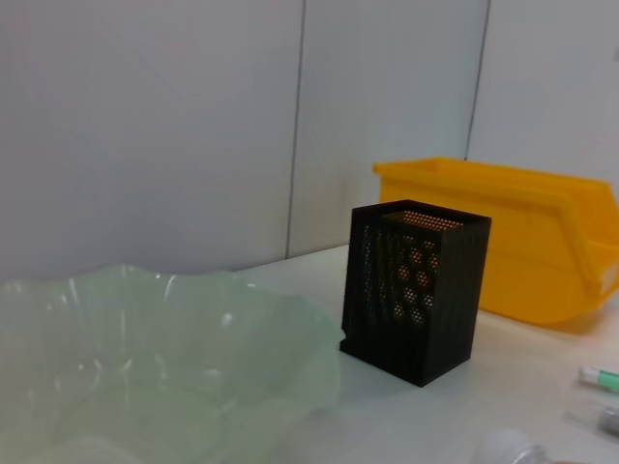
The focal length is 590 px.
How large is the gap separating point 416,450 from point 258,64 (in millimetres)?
394

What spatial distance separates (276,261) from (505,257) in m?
0.250

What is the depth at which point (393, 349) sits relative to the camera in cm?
40.9

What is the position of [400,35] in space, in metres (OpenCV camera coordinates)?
(0.123, -0.251, 0.744)

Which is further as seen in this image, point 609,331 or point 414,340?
point 609,331

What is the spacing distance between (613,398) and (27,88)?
1.510 feet

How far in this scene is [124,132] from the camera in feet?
1.593

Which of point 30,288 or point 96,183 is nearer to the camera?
point 30,288

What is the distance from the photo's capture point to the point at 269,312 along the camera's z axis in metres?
0.396

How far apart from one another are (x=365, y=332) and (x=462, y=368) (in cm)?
7.8

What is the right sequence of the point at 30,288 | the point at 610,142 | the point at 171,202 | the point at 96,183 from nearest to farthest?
the point at 30,288 < the point at 96,183 < the point at 171,202 < the point at 610,142

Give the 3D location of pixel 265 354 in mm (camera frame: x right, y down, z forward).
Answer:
(-24, 77, 377)

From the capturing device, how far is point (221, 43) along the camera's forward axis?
53.8cm

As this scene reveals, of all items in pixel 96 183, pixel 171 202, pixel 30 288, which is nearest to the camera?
pixel 30 288

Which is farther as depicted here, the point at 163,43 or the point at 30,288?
the point at 163,43

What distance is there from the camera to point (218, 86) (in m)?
0.547

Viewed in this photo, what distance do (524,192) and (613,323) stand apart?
16.3 cm

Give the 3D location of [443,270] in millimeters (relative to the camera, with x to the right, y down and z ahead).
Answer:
(91, 23, 383)

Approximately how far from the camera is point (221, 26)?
535 millimetres

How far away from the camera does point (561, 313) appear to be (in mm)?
502

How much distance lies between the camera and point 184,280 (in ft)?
1.352

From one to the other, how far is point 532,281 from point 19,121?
42.6 cm

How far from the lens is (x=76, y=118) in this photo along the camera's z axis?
1.488ft
